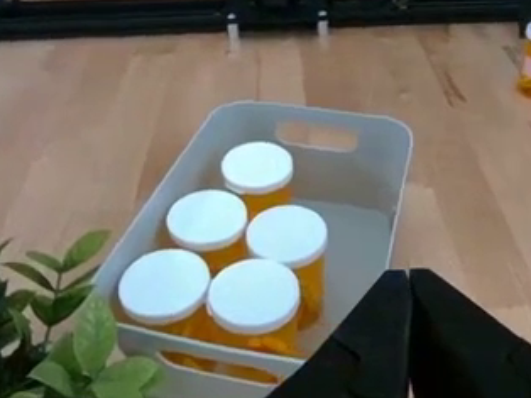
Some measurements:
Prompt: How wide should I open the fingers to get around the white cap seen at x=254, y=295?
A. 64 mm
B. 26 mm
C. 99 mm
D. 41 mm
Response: D.

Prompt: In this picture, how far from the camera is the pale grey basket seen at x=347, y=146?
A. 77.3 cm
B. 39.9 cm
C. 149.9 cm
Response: B.

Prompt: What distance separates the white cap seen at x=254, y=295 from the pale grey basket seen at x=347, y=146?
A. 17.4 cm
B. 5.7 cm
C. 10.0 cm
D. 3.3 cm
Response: A.

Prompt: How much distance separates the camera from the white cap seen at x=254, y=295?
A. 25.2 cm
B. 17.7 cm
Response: A.

